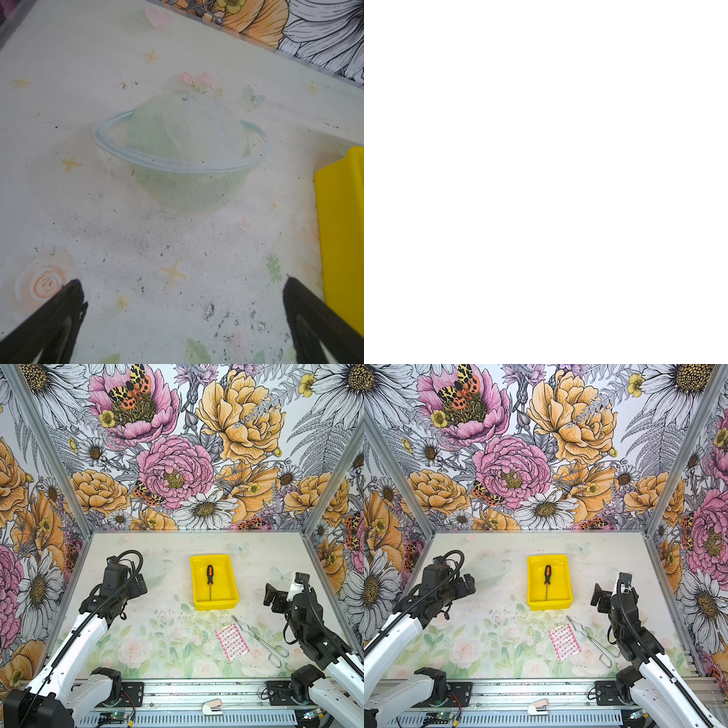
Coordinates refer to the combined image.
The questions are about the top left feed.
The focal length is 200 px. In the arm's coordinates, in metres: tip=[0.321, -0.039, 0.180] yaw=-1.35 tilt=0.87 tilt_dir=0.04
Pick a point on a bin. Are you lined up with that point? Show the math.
Bin: pixel (342, 235)
Going straight down, the gripper lands at: (153, 276)
Error right in the picture ≈ 0.244 m
Error up in the picture ≈ 0.044 m
Picture right, in the arm's axes = (cos(yaw), sin(yaw)) = (cos(-1.35), sin(-1.35)) = (0.219, -0.976)
Picture up, in the arm's axes = (-sin(yaw), cos(yaw)) = (0.976, 0.219)
Move = error right × picture right + error up × picture up = 0.244 × (0.219, -0.976) + 0.044 × (0.976, 0.219) = (0.096, -0.229) m
New position = tip + move = (0.321, -0.039) + (0.096, -0.229) = (0.417, -0.268) m
Length of the move = √(0.096² + (-0.229)²) = 0.248 m
Lined up (within 0.02 m)? 0.248 ≥ 0.02, so no
